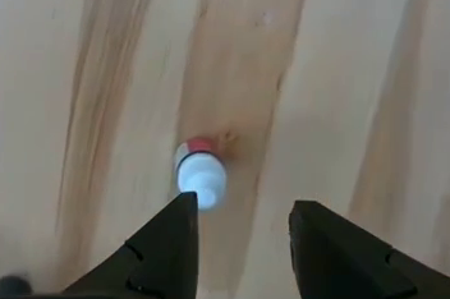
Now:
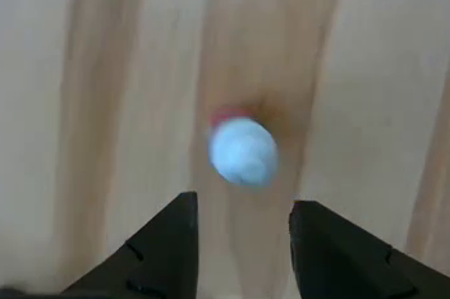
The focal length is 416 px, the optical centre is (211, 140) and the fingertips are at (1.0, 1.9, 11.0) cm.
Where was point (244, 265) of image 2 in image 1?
[210, 264]
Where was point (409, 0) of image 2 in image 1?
[348, 58]
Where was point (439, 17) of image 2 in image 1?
[370, 71]
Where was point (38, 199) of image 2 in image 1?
[43, 206]
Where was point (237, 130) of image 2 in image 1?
[198, 165]
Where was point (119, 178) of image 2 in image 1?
[112, 189]
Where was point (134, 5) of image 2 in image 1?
[130, 54]
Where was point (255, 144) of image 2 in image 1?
[210, 178]
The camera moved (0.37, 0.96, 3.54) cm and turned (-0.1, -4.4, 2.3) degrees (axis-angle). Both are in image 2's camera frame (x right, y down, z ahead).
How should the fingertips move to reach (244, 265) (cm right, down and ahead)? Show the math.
Same point in image 1: (210, 264)
Lens distortion: small
With the camera's turn undone = (210, 264) rotated by (0.1, 4.4, -2.3) degrees = (247, 263)
Disparity in x = 247 - 244 = 3 px, too small to triangulate
Estimated depth ≈ 15.7 cm
Right of the camera = (x - centre x) * depth / focal length = (244 - 211) * 15.7 / 416 = 1.2 cm
Down from the camera = (y - centre y) * depth / focal length = (265 - 140) * 15.7 / 416 = 4.7 cm
Offset = (right, down, depth) - fingertips = (1.2, 4.7, 15.7) - (1.0, 1.9, 11.0) = (0.2, 2.8, 4.7) cm
Between the fingers? no
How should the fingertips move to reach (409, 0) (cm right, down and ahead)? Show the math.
Same point in image 1: (348, 58)
Lens distortion: small
With the camera's turn undone = (348, 58) rotated by (0.1, 4.4, -2.3) degrees = (381, 49)
Disparity in y = 49 - 0 = 49 px
Pixels from centre = 49 - 140 = -91 px
Depth = (focal length * move down - pixels from centre * move ahead) / disparity = (416 * 0.96 - (-91) * 3.54) / 49 = (399.36 - (-322.14)) / 49 = 721.5 / 49 = 14.7 cm
Right of the camera = (x - centre x) * depth / focal length = (409 - 211) * 14.7 / 416 = 7.0 cm
Down from the camera = (y - centre y) * depth / focal length = (0 - 140) * 14.7 / 416 = -4.9 cm
Offset = (right, down, depth) - fingertips = (7.0, -4.9, 14.7) - (1.0, 1.9, 11.0) = (6.0, -6.8, 3.7) cm
Between the fingers? no
